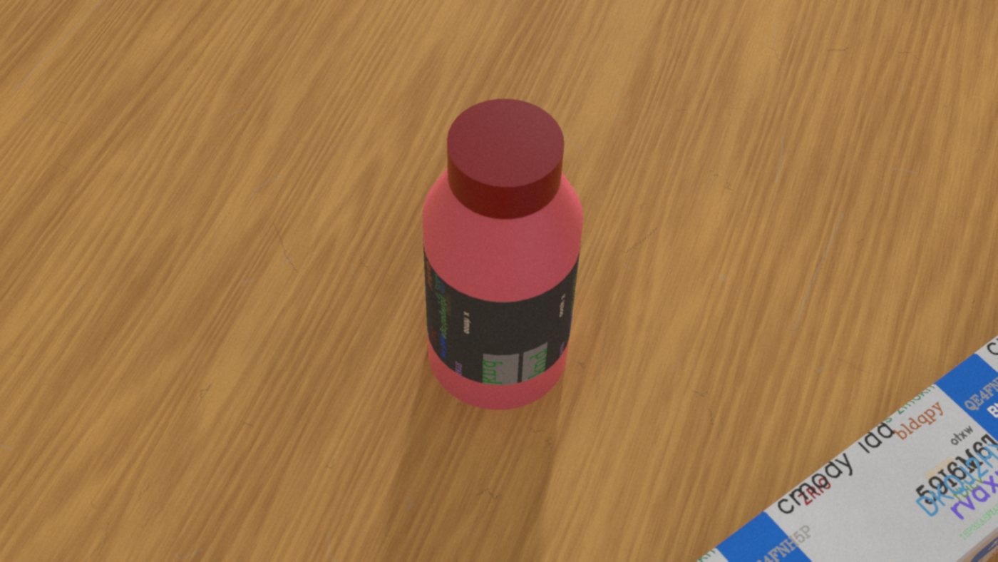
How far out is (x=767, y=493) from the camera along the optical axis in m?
0.382

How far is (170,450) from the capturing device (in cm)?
38.7

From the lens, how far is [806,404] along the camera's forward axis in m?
0.400

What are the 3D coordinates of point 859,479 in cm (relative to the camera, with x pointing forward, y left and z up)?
(33.8, -9.4, -5.2)

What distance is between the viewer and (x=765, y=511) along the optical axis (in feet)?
1.092

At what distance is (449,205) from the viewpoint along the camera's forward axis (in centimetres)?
33.9

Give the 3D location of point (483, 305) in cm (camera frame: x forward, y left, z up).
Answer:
(35.2, 0.4, -0.7)

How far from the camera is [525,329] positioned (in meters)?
0.362

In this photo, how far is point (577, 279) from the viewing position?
426 millimetres

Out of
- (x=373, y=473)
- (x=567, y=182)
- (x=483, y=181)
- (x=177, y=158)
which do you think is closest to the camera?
(x=483, y=181)

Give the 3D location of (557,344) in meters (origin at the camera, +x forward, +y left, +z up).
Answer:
(0.381, -0.017, -0.019)

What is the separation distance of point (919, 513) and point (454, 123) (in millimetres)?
156

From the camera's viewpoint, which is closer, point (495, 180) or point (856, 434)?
point (495, 180)

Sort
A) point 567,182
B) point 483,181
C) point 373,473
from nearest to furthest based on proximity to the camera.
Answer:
point 483,181 → point 567,182 → point 373,473

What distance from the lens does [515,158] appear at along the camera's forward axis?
326 mm

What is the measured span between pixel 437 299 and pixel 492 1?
0.180m

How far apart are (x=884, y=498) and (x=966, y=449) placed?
1.12 inches

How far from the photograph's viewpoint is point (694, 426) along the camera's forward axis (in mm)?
395

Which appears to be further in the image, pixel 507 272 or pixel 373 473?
pixel 373 473

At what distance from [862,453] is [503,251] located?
0.358ft

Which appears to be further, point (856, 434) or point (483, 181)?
point (856, 434)

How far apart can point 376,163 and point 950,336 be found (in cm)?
20.1

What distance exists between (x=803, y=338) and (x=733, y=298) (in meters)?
0.026
